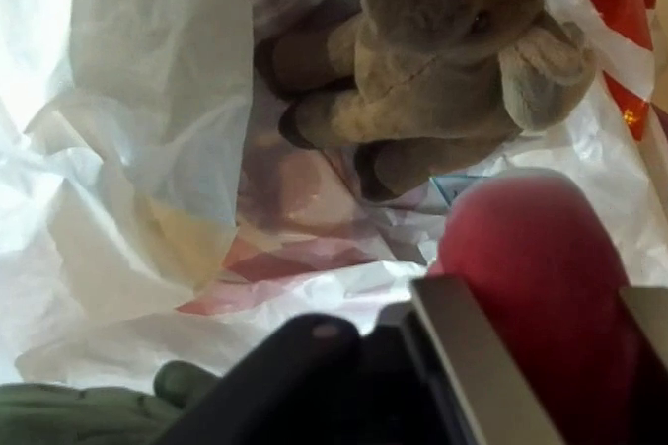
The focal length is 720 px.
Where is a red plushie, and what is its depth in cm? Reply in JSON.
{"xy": [528, 251], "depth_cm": 13.3}
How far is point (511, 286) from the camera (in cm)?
13.0
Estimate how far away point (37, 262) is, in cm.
32.0
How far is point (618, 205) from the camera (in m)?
0.307
